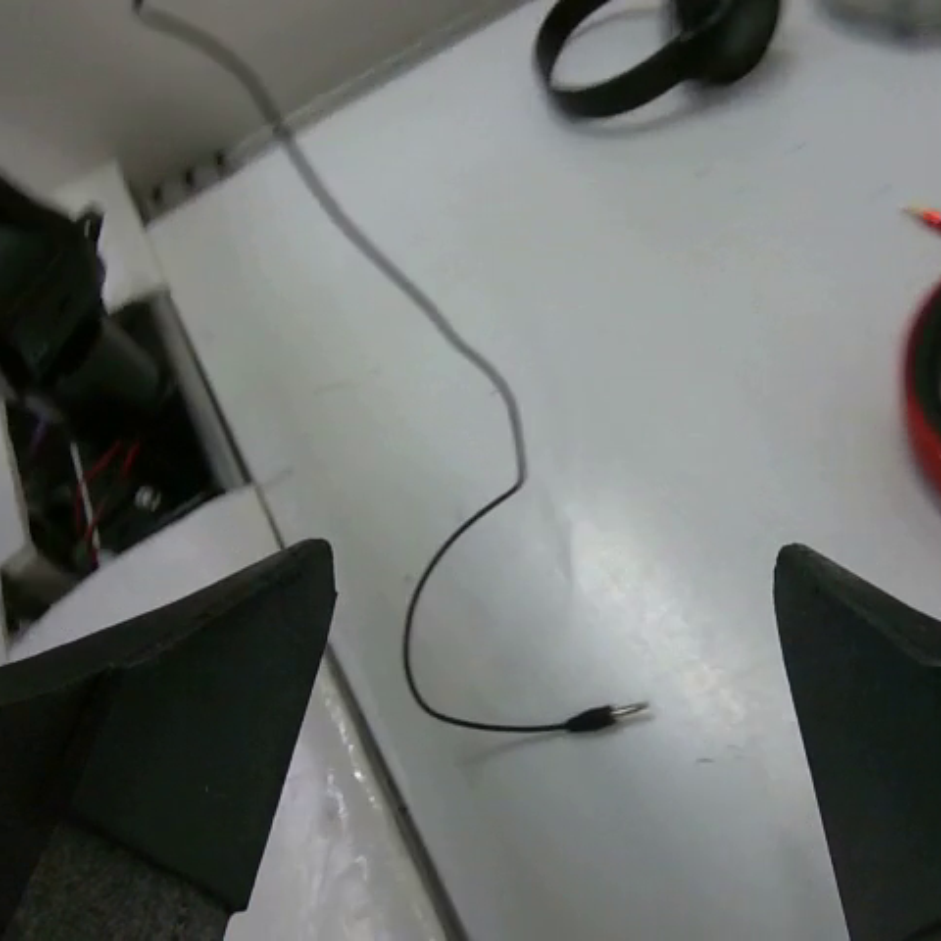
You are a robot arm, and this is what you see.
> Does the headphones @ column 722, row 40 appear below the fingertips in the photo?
No.
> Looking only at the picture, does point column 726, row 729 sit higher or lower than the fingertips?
Point column 726, row 729 is lower in the picture.
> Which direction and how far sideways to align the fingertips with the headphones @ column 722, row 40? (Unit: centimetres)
9.2 cm right to line up with the headphones @ column 722, row 40.
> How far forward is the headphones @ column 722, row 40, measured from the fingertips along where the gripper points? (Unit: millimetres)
Around 431 mm forward.
